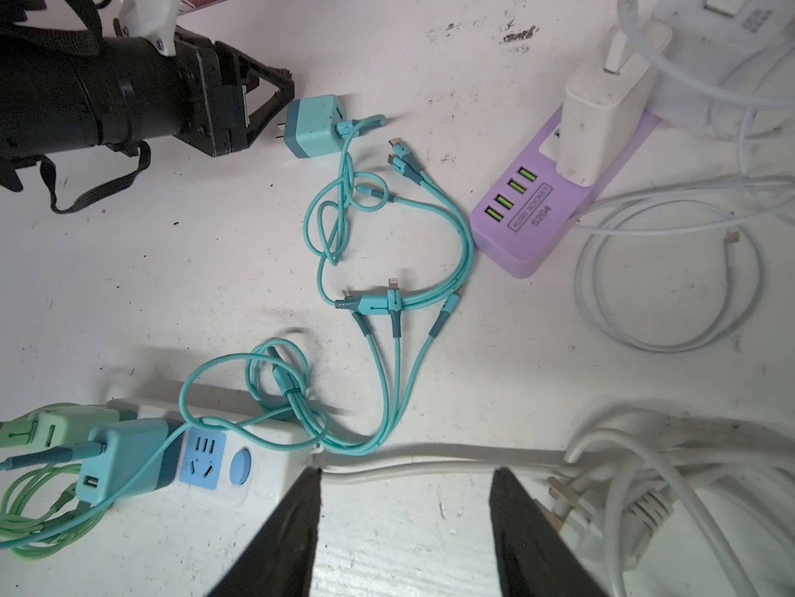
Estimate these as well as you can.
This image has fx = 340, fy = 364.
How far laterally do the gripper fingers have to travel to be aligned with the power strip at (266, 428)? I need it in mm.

Left: 92 millimetres.

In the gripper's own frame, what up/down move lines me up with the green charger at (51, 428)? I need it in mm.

Down: 87 millimetres.

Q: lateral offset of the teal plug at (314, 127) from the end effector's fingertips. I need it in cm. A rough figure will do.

Left: 7 centimetres.

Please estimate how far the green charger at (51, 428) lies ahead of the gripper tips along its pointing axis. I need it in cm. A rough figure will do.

10 centimetres.

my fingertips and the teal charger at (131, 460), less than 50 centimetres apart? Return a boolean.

True

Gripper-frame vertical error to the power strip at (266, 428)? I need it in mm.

Down: 91 millimetres.

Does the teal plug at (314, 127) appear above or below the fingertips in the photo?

Above.

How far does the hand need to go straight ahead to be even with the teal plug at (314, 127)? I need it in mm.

247 millimetres.

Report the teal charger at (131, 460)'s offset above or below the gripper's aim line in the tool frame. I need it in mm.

Down: 92 millimetres.

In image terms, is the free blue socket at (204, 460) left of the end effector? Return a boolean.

True

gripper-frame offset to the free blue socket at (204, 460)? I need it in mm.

Left: 136 millimetres, down: 112 millimetres, forward: 96 millimetres.

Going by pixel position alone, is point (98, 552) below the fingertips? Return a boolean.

True.

